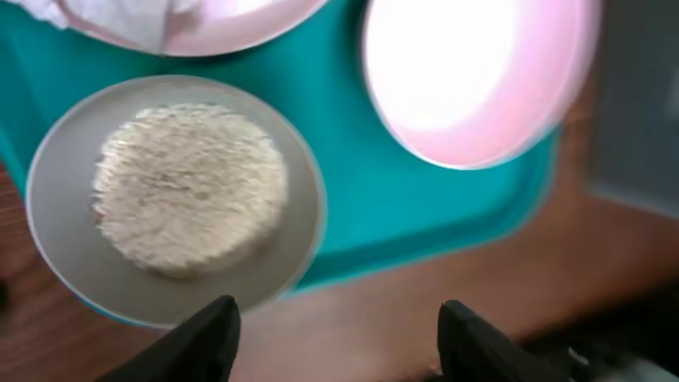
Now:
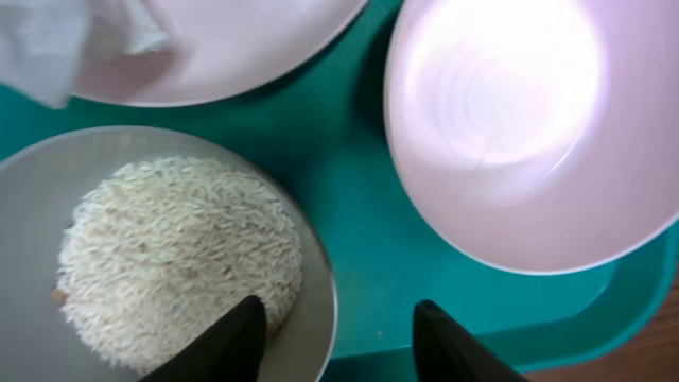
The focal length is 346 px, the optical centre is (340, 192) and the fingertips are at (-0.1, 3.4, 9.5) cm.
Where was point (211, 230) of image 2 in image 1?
[217, 162]
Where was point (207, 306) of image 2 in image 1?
[217, 220]
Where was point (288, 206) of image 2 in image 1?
[278, 140]
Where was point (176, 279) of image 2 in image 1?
[192, 201]
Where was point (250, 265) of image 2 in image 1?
[248, 188]
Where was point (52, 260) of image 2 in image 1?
[86, 187]
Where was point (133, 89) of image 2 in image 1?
[160, 42]
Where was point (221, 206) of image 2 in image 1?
[224, 142]
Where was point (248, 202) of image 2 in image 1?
[245, 139]
